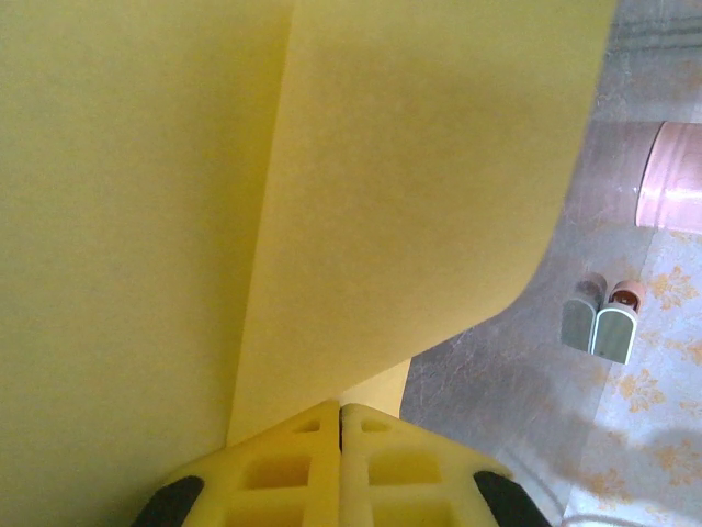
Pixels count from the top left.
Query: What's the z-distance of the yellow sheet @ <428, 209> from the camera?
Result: Roughly 103mm
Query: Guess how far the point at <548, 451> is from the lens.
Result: Roughly 337mm
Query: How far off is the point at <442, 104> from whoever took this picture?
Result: Roughly 98mm
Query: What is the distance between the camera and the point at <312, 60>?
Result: Roughly 69mm
